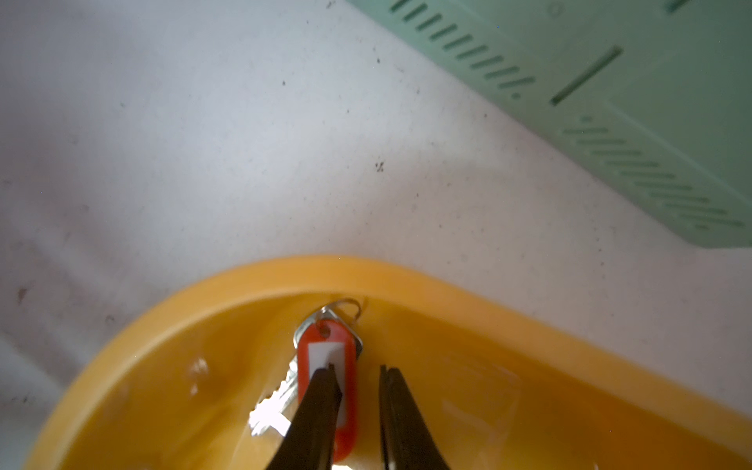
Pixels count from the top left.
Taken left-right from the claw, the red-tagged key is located 0.015m to the left.
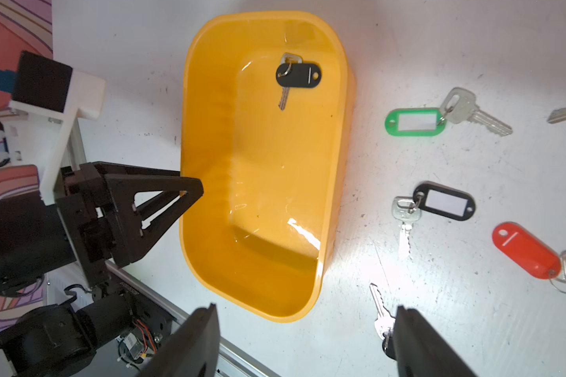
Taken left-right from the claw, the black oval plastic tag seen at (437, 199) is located 0.109m to the right.
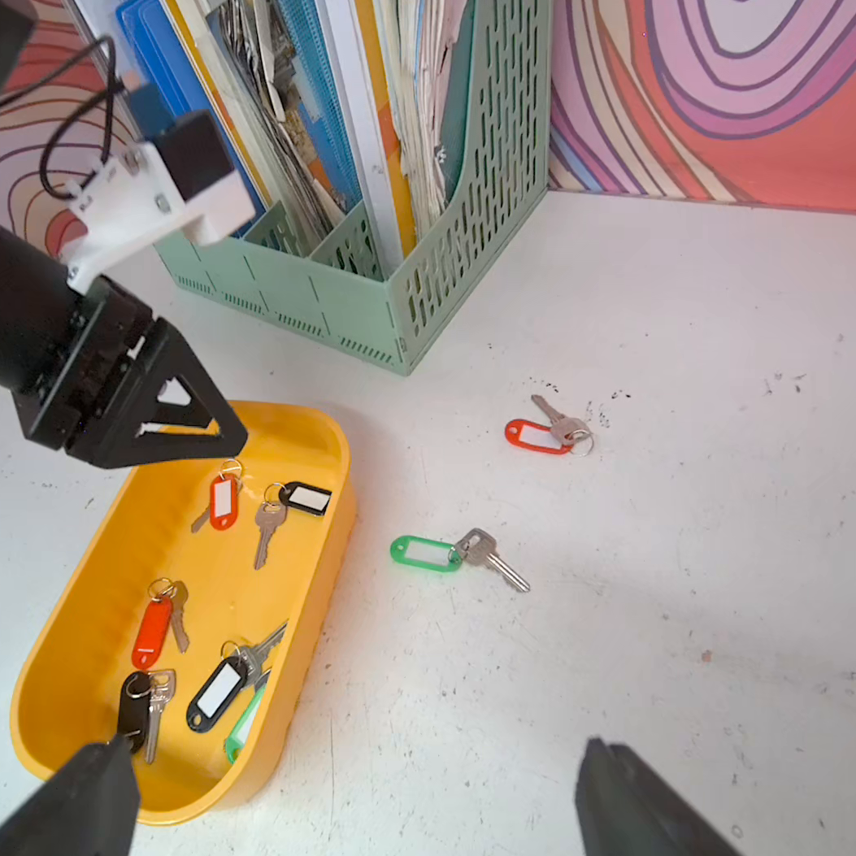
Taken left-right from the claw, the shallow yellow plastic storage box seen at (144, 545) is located 0.168m to the left.
